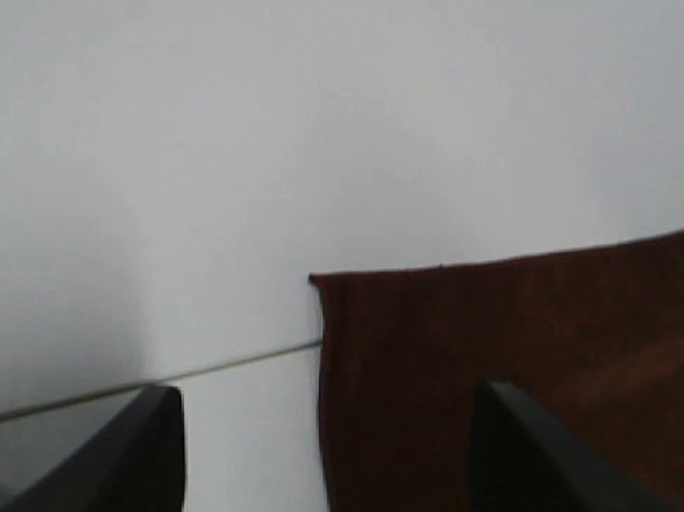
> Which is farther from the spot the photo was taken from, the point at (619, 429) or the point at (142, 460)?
point at (619, 429)
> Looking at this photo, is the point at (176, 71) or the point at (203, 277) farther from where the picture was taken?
point at (176, 71)
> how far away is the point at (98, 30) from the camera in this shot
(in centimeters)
47.3
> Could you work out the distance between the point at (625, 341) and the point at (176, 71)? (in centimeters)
31.5
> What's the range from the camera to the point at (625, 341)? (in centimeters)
36.0
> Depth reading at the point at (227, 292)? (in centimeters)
38.0
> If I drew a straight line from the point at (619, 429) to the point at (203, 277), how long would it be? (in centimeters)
22.5
